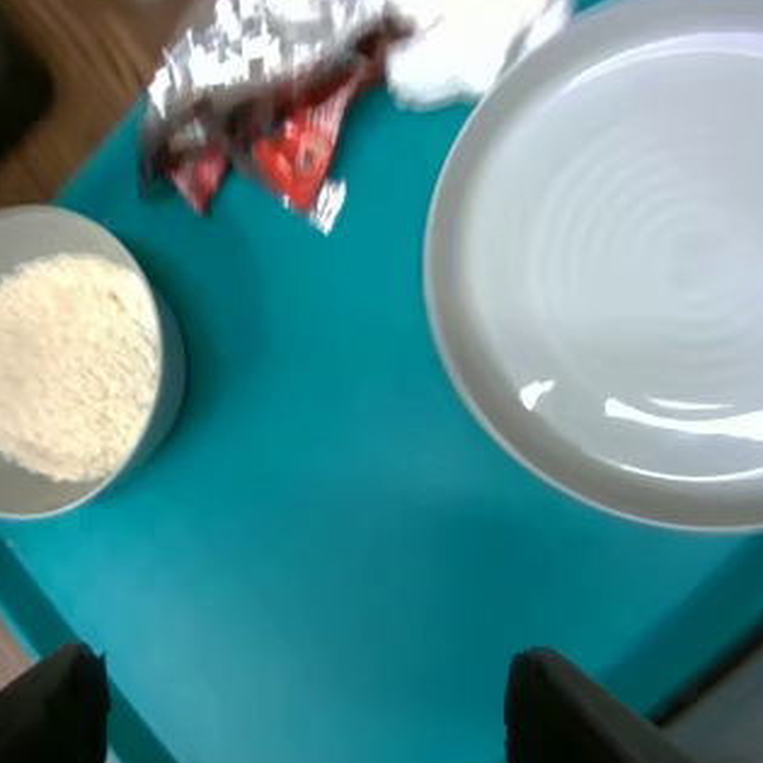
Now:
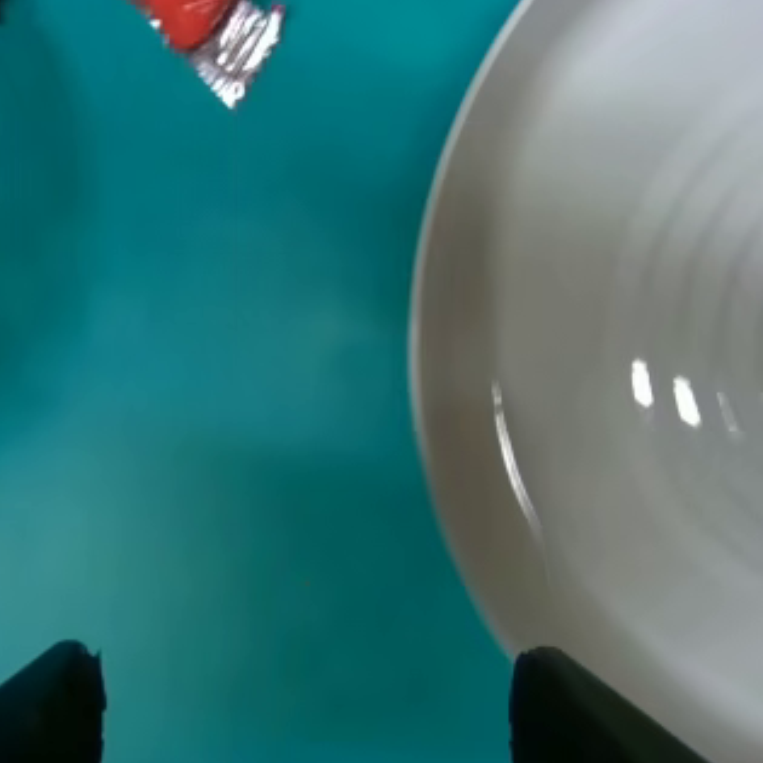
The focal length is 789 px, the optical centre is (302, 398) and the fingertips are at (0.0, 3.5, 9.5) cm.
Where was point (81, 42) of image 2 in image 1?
[252, 220]
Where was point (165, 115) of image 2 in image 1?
[297, 243]
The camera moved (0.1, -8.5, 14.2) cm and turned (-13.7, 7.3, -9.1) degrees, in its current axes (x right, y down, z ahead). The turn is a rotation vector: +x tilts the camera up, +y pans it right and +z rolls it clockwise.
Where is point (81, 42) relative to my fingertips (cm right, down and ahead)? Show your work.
In image 1: (252, 220)
Lens distortion: small
With the camera's turn undone = (252, 220) rotated by (13.7, -7.3, 9.1) degrees = (189, -13)
Disparity in x = 189 - 81 = 108 px
Pixels from centre = 189 - 302 = -113 px
Depth = (focal length * move right - pixels from centre * move ahead) / disparity = (789 * 0.1 - (-113) * 14.2) / 108 = (78.9 - (-1604.6)) / 108 = 1683.5 / 108 = 15.6 cm
Right of the camera = (x - centre x) * depth / focal length = (81 - 302) * 15.6 / 789 = -4.4 cm
Down from the camera = (y - centre y) * depth / focal length = (42 - 398) * 15.6 / 789 = -7.0 cm
From the fingertips = (right, down, depth) - fingertips = (-4.4, -7.0, 15.6) - (0.0, 3.5, 9.5) = (-4.4, -10.5, 6.1) cm
Between the fingers? no
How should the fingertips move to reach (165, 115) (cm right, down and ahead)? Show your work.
In image 1: (297, 243)
Lens distortion: small
With the camera's turn undone = (297, 243) rotated by (13.7, -7.3, 9.1) degrees = (234, 25)
Disparity in y = 25 - 115 = -90 px
Pixels from centre = 25 - 398 = -373 px
Depth = (focal length * move down - pixels from centre * move ahead) / disparity = (789 * (-8.5) - (-373) * 14.2) / (-90) = (-6706.5 - (-5296.6)) / (-90) = -1409.9 / (-90) = 15.7 cm
Right of the camera = (x - centre x) * depth / focal length = (165 - 302) * 15.7 / 789 = -2.7 cm
Down from the camera = (y - centre y) * depth / focal length = (115 - 398) * 15.7 / 789 = -5.6 cm
From the fingertips = (right, down, depth) - fingertips = (-2.7, -5.6, 15.7) - (0.0, 3.5, 9.5) = (-2.7, -9.1, 6.2) cm
Between the fingers? no
